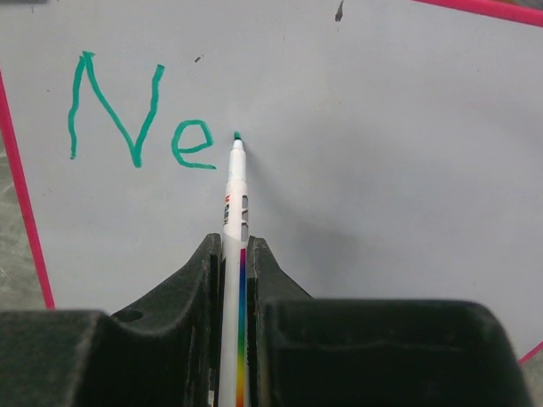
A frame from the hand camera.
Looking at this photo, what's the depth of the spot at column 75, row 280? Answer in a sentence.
Measured from the camera, the spot at column 75, row 280 is 252 mm away.

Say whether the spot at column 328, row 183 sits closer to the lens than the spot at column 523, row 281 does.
Yep.

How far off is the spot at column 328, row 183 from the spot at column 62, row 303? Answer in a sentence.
The actual distance between the spot at column 62, row 303 and the spot at column 328, row 183 is close to 204 mm.

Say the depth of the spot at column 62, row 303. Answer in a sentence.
The camera sees the spot at column 62, row 303 at a depth of 267 mm.

